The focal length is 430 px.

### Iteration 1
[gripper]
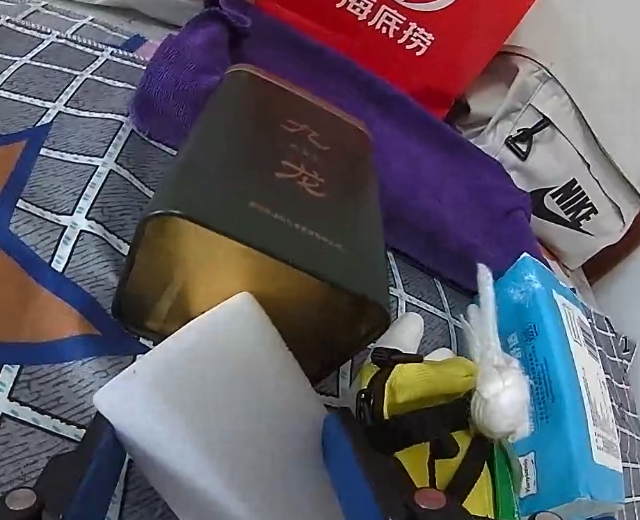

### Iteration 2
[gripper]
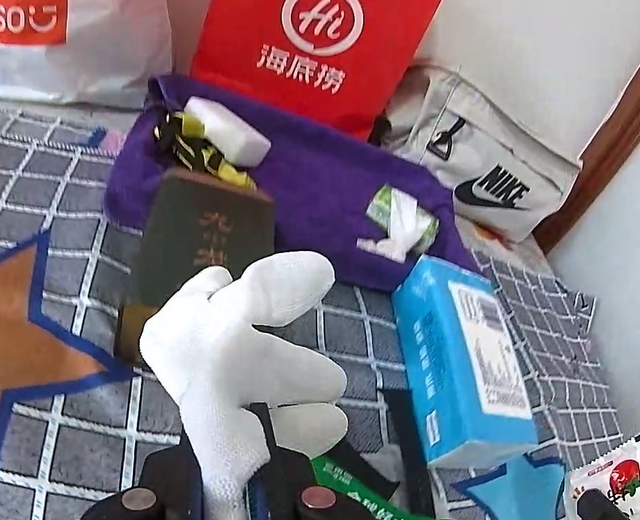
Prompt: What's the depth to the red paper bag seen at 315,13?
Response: Looks like 15.7 inches.

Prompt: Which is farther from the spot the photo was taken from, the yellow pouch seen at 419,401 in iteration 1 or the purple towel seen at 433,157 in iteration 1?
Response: The purple towel is deeper.

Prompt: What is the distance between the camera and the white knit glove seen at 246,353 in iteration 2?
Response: Estimated at 4.4 inches.

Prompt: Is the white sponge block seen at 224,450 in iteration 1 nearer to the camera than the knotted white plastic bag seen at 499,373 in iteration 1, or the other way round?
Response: The white sponge block.

